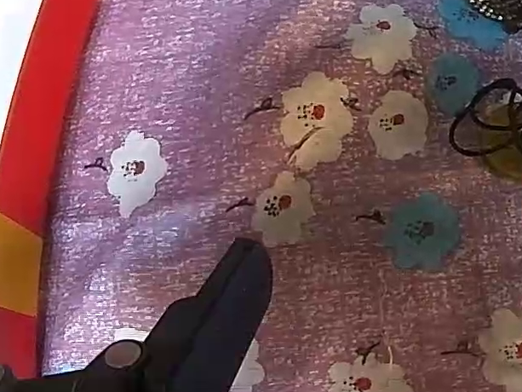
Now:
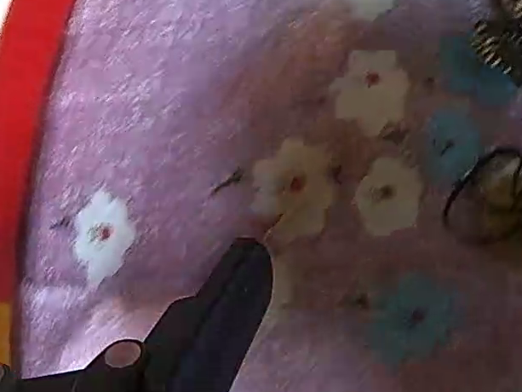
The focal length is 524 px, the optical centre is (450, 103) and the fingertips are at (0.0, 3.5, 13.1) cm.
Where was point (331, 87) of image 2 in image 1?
[347, 34]
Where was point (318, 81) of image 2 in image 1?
[335, 29]
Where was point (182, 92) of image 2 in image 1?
[212, 44]
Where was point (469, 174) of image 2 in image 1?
[469, 104]
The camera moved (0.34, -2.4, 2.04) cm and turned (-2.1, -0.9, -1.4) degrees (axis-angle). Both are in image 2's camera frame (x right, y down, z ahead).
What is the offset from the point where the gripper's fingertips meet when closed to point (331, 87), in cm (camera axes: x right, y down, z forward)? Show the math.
In image 1: (347, 34)
Lens distortion: small
With the camera's turn undone = (347, 34) rotated by (2.1, 0.9, 1.4) degrees = (357, 12)
Disparity in y = 12 - 87 = -75 px
Pixels from centre = 12 - 103 = -91 px
Depth = (focal length * move down - pixels from centre * move ahead) / disparity = (524 * (-2.4) - (-91) * 2.04) / (-75) = (-1257.6 - (-185.64)) / (-75) = -1071.96 / (-75) = 14.3 cm
Right of the camera = (x - centre x) * depth / focal length = (331 - 450) * 14.3 / 524 = -3.2 cm
Down from the camera = (y - centre y) * depth / focal length = (87 - 103) * 14.3 / 524 = -0.4 cm
From the fingertips = (right, down, depth) - fingertips = (-3.2, -0.4, 14.3) - (0.0, 3.5, 13.1) = (-3.2, -3.9, 1.2) cm
If I closed now, would that point be between the fingertips? no
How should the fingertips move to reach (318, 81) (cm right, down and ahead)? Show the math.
In image 1: (335, 29)
Lens distortion: small
With the camera's turn undone = (335, 29) rotated by (2.1, 0.9, 1.4) degrees = (345, 7)
Disparity in y = 7 - 81 = -74 px
Pixels from centre = 7 - 103 = -96 px
Depth = (focal length * move down - pixels from centre * move ahead) / disparity = (524 * (-2.4) - (-96) * 2.04) / (-74) = (-1257.6 - (-195.84)) / (-74) = -1061.76 / (-74) = 14.3 cm
Right of the camera = (x - centre x) * depth / focal length = (318 - 450) * 14.3 / 524 = -3.6 cm
Down from the camera = (y - centre y) * depth / focal length = (81 - 103) * 14.3 / 524 = -0.6 cm
From the fingertips = (right, down, depth) - fingertips = (-3.6, -0.6, 14.3) - (0.0, 3.5, 13.1) = (-3.6, -4.1, 1.2) cm
If I closed now, would that point be between the fingertips? no
